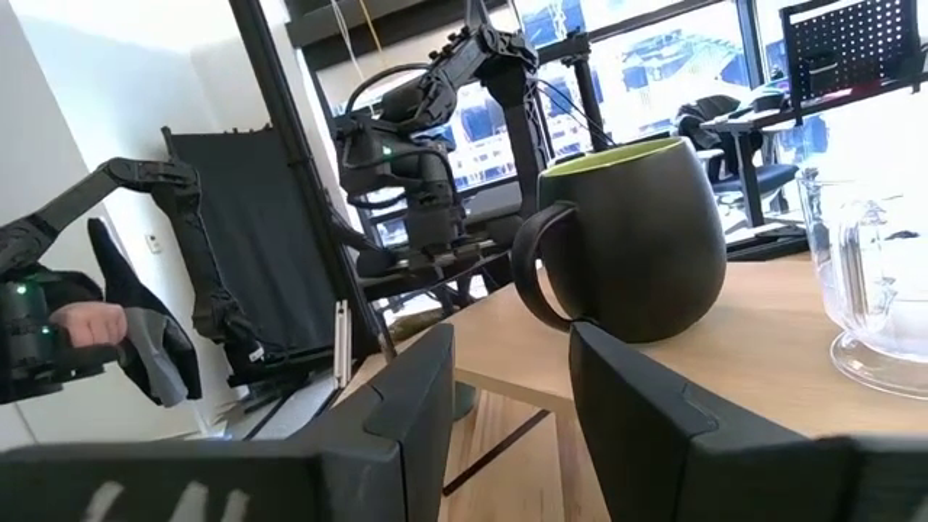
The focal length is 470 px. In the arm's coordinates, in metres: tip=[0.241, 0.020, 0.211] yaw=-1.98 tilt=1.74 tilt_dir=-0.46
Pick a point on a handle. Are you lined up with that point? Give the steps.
Handle: at (537, 225)
Where the gripper would land if lowered straight down: below the picture
Offset right in the picture ~ 0.024 m
Offset up in the picture ~ 0.138 m
Picture right, in the arm's axes = (cos(yaw), sin(yaw)) = (cos(-1.98), sin(-1.98)) = (-0.398, -0.917)
Picture up, in the arm's axes = (-sin(yaw), cos(yaw)) = (0.917, -0.398)
Move = offset right * picture right + offset up * picture up = 0.024 * (-0.398, -0.917) + 0.138 * (0.917, -0.398) = (0.117, -0.077) m
Goal = tip + move = (0.241, 0.020) + (0.117, -0.077) = (0.358, -0.057) m
Distance to move = sqrt(0.117**2 + (-0.077)**2) = 0.140 m
Lined up (within 0.02 m)? 0.140 >= 0.02, so no
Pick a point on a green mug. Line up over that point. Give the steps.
Green mug: at (624, 234)
Where the gripper would land if lowered straight down: below the picture
Offset right in the picture ~ 0.065 m
Offset up in the picture ~ 0.133 m
Picture right, in the arm's axes = (cos(yaw), sin(yaw)) = (cos(-1.98), sin(-1.98)) = (-0.398, -0.917)
Picture up, in the arm's axes = (-sin(yaw), cos(yaw)) = (0.917, -0.398)
Move = offset right * picture right + offset up * picture up = 0.065 * (-0.398, -0.917) + 0.133 * (0.917, -0.398) = (0.096, -0.113) m
Goal = tip + move = (0.241, 0.020) + (0.096, -0.113) = (0.337, -0.093) m
Distance to move = sqrt(0.096**2 + (-0.113)**2) = 0.148 m
Lined up already (within 0.02 m)? 0.148 >= 0.02, so no
